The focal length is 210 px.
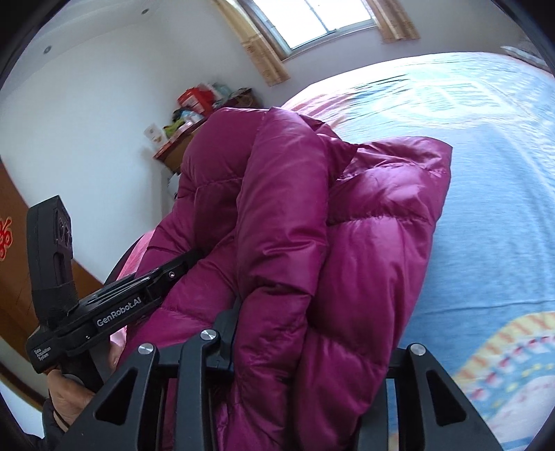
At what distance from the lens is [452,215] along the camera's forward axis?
0.402 feet

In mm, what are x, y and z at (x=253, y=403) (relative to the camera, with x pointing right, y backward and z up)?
(-10, -59, -58)

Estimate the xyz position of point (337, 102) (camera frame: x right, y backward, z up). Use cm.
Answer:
(15.1, -47.0, 35.8)

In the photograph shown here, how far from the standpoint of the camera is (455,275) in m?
0.097

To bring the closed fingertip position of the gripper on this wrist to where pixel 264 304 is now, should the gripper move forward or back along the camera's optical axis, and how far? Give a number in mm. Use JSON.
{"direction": "back", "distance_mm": 58}

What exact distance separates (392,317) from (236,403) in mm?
63

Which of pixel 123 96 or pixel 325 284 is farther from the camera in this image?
pixel 123 96

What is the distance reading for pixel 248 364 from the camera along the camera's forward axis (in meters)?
0.064

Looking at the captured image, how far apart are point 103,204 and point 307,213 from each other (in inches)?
76.98

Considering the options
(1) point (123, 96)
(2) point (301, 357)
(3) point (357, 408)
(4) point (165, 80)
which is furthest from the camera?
(4) point (165, 80)

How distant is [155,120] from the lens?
5.432ft

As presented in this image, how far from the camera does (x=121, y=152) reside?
143.2 centimetres

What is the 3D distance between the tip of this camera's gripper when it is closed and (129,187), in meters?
1.996

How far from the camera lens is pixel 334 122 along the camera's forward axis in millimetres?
376

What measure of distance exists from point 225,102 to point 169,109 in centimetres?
62.2

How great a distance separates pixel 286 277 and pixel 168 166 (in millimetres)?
2112

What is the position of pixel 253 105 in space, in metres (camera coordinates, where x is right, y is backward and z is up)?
(-0.283, -1.934, 1.394)

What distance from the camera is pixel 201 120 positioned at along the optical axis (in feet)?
4.996

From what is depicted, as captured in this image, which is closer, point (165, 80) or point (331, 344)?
point (331, 344)

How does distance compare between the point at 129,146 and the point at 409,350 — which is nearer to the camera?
the point at 409,350

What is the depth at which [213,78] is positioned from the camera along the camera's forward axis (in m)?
1.896

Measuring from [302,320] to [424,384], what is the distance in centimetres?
5.1

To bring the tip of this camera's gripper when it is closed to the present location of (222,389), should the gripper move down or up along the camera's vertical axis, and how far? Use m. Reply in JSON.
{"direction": "down", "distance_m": 0.022}

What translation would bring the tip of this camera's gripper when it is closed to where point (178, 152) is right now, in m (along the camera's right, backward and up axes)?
(-0.871, -1.457, 0.770)

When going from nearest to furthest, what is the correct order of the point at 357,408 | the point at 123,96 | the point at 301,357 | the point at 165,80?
the point at 357,408 → the point at 301,357 → the point at 123,96 → the point at 165,80

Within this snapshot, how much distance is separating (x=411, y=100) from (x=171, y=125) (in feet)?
6.678

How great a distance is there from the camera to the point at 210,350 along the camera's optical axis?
2.79 inches
